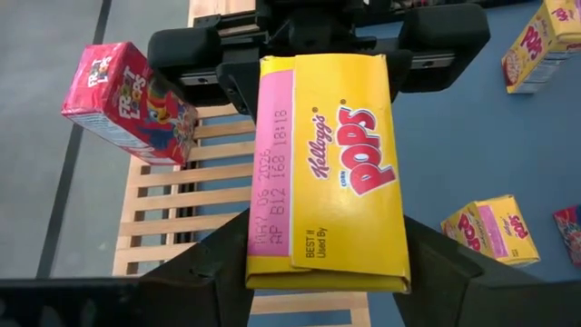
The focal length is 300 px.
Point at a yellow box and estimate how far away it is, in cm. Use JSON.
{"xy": [547, 44], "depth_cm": 40.3}
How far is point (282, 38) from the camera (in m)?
0.17
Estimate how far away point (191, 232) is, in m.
0.31
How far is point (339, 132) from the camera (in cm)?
8.7
